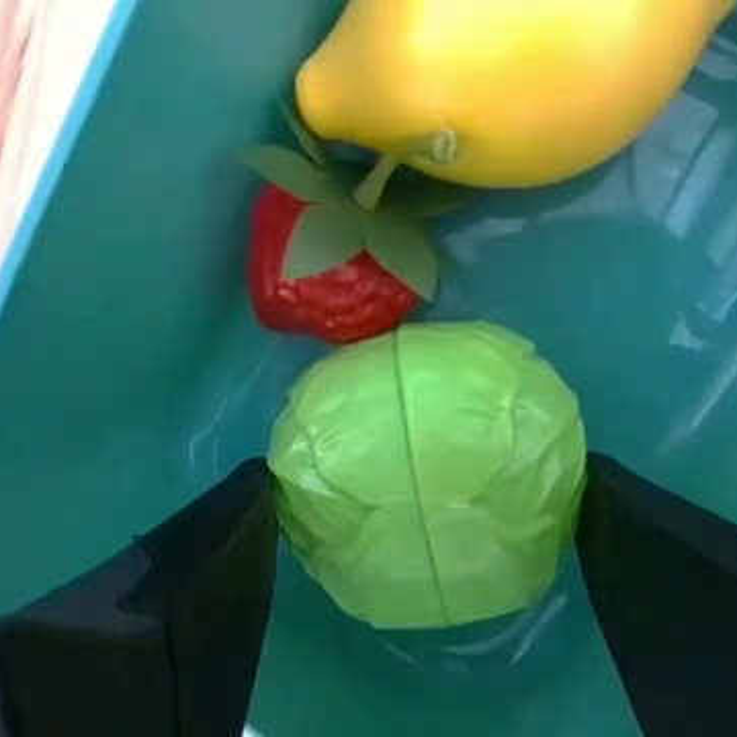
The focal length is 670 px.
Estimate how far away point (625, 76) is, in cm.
8.3
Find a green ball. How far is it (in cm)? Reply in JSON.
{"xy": [428, 432], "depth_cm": 8.6}
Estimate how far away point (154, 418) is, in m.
0.125
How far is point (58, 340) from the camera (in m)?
0.093
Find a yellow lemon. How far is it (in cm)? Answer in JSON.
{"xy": [529, 82], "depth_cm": 8.3}
